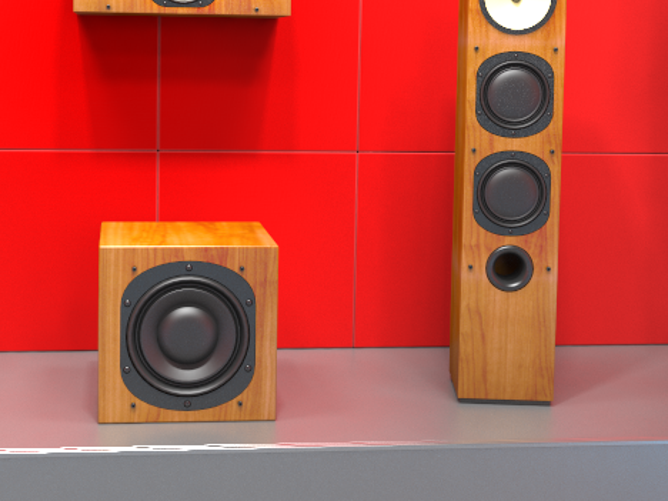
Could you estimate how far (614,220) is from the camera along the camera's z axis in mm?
3316

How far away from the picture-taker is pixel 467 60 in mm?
2664

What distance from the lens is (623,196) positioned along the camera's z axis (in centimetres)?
331

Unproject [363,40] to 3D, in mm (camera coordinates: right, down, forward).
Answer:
(73, -523, 3134)

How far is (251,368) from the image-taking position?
2586 millimetres

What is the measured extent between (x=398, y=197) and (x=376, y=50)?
375mm

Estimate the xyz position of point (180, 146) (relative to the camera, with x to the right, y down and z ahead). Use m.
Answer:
(-0.38, -0.26, 3.10)

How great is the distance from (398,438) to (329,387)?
0.39m

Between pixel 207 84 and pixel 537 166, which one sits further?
pixel 207 84

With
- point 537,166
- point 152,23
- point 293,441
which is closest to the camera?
point 293,441

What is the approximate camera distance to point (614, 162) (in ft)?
10.8

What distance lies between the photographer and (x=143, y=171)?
3094 mm

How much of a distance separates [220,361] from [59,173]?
2.54ft

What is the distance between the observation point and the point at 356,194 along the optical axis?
319cm

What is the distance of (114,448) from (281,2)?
1.09 metres

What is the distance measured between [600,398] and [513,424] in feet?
1.01

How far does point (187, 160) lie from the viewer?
3108 millimetres

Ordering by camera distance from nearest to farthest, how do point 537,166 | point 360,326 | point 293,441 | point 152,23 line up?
point 293,441 < point 537,166 < point 152,23 < point 360,326

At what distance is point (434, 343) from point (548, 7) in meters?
1.00

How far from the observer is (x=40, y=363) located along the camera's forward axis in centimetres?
301

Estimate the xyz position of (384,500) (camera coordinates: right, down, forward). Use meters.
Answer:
(0.10, 0.48, 2.49)

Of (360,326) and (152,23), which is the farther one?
(360,326)
